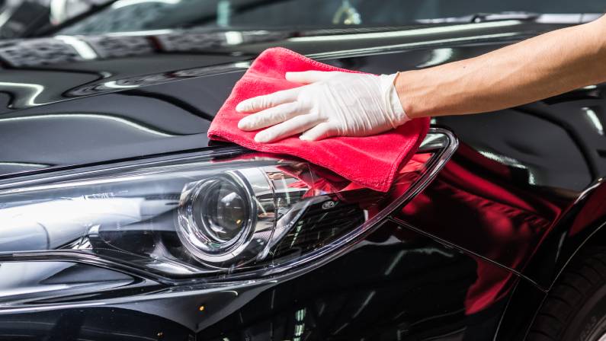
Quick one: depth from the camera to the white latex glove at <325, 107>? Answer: It's about 49.4 in away.
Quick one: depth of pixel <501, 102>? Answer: It's about 49.1 in away.
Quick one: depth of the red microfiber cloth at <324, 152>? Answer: It's about 46.5 in away.
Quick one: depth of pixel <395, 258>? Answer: It's about 46.4 in away.
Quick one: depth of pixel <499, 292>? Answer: It's about 48.9 in away.
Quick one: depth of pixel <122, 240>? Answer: It's about 44.5 in away.
